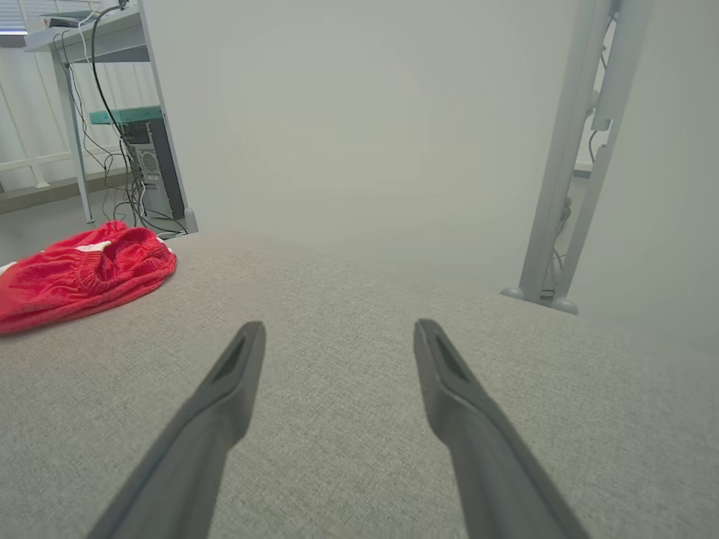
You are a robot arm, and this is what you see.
Can you tell how far pixel (704,19) is from the camera (meters)? Answer: Roughly 0.422m.
Give me the difference in range between pixel (191,162) and pixel (670,332), the first being farther. [meters] Answer: Roughly 0.502m.
For this image, determine the depth of pixel (421,28). [meters] Answer: Roughly 0.584m.
please estimate depth for pixel (541,33)
[meters] Answer: Roughly 0.505m.
Tell me the distance from the viewpoint to pixel (303,424). [meters] Answer: Roughly 0.201m.
Distance of pixel (356,448) from the lens (meters)? Answer: Roughly 0.188m.
